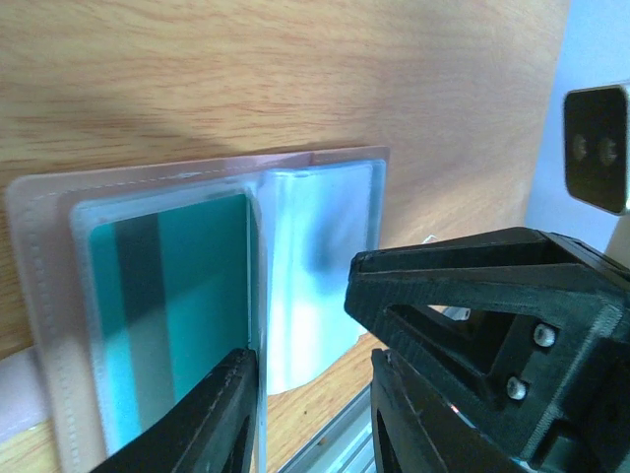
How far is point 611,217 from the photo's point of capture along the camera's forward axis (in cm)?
53.6

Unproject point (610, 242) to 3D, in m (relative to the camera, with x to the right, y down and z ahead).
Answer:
(0.122, 0.004, 0.156)

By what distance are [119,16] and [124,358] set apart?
0.089 metres

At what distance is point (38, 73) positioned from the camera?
0.271ft

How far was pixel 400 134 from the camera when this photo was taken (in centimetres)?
21.4

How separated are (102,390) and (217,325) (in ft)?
0.126

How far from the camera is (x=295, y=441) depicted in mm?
204

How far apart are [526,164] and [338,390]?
0.409m

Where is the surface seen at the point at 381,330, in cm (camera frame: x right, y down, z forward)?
(2.5, 3.5, 14.0)

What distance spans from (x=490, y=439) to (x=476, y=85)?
251 mm

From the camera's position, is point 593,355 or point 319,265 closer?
point 593,355

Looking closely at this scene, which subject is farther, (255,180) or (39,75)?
(255,180)

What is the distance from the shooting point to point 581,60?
505 millimetres

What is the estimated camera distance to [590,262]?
131 millimetres

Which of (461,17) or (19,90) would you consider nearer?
(19,90)

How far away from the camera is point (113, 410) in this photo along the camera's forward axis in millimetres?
109

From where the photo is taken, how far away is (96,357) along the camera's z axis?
0.103 meters

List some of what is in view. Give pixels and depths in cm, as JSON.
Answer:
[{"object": "thin teal credit card", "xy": [183, 304], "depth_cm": 11.9}]
